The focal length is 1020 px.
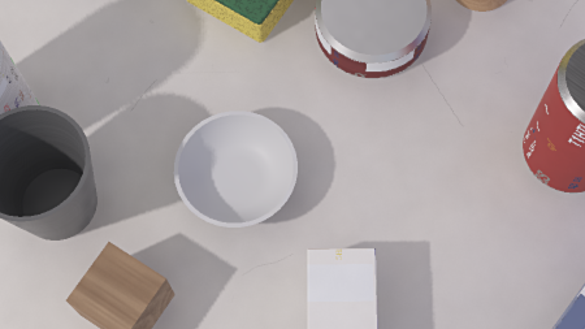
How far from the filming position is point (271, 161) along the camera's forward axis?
0.727 m

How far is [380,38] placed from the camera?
727mm

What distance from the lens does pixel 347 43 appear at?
726mm

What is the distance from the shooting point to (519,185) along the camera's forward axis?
2.376 feet

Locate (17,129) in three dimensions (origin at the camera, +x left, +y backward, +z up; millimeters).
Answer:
(181, -675, 23)

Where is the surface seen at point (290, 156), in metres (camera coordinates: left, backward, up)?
(0.001, -0.709, 0.005)

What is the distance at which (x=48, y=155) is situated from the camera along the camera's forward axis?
713mm

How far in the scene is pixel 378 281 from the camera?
702mm

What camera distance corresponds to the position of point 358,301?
0.660 meters

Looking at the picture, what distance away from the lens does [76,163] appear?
0.714m

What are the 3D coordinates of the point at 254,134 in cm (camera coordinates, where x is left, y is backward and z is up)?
(2.7, -72.8, 2.1)

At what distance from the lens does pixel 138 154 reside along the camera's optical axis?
0.738 m
